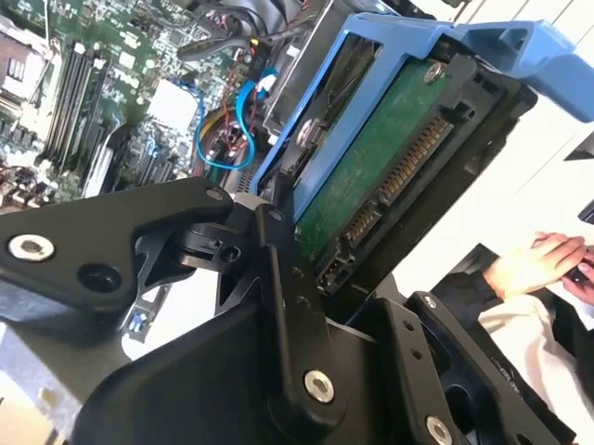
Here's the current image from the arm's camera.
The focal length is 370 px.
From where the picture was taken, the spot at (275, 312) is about 7.8 cm away.
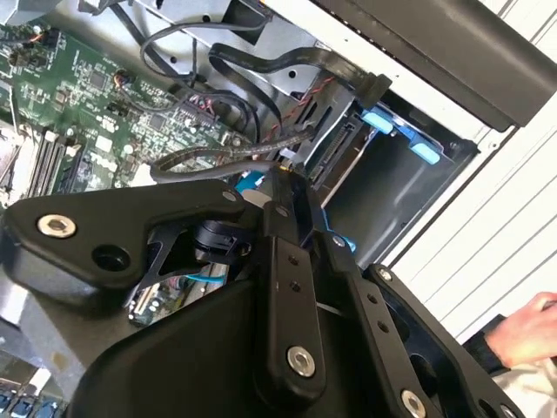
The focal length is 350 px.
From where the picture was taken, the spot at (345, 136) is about 18.8 cm away.
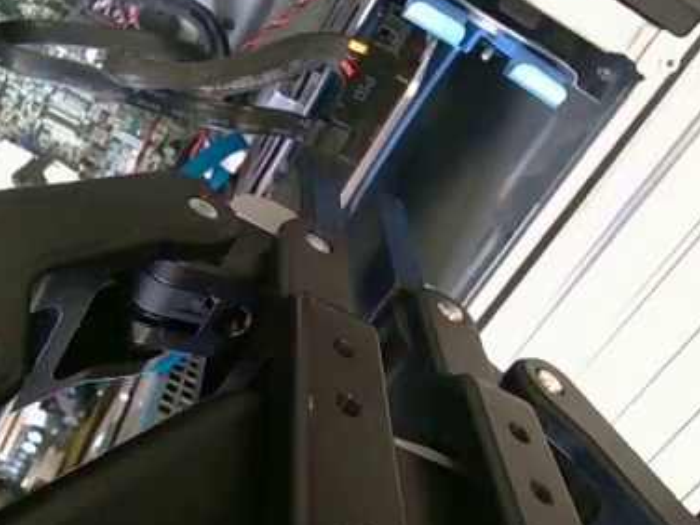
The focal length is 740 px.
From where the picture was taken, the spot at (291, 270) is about 11.5 cm away.
